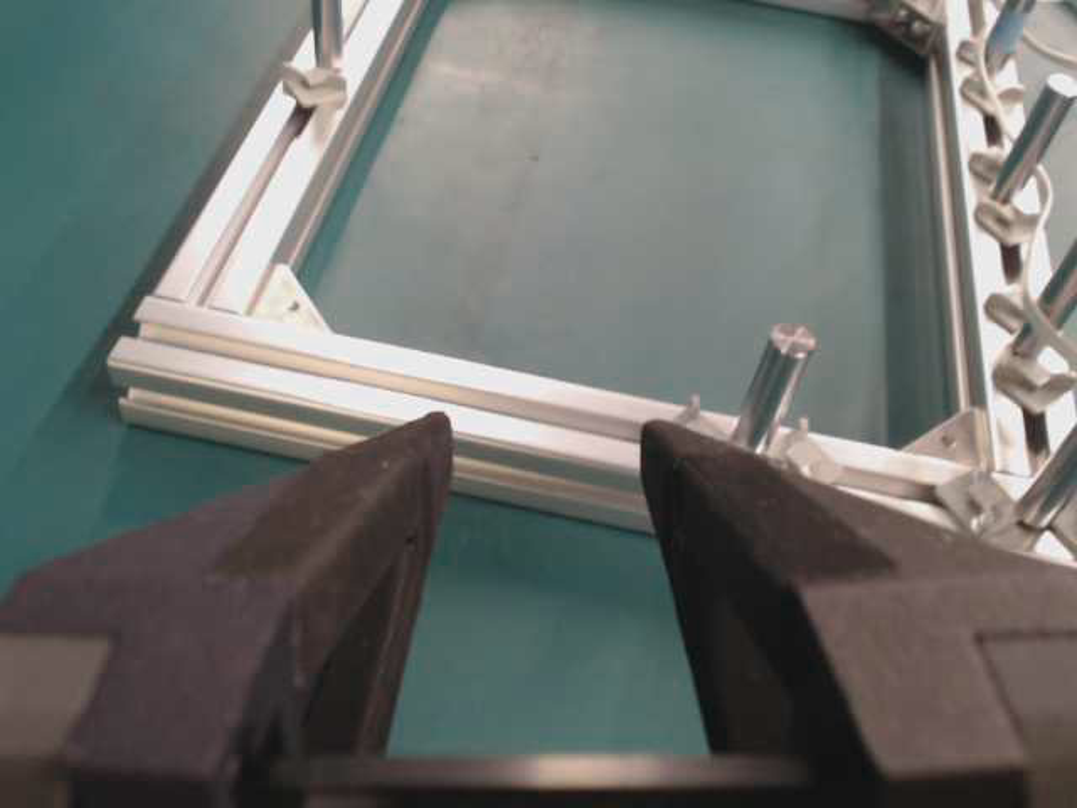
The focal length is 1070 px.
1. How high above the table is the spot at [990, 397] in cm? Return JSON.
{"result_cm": 2.6}
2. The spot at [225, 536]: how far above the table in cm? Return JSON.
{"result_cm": 21.2}
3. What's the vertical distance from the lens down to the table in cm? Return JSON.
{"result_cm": 27.9}
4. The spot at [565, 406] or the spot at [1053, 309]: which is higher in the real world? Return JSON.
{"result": "spot at [1053, 309]"}
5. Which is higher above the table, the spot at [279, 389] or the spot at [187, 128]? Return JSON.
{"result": "spot at [279, 389]"}
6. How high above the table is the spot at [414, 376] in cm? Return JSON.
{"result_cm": 2.5}
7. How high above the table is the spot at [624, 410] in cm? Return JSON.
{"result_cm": 2.4}
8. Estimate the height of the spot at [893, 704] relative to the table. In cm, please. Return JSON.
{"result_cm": 22.6}
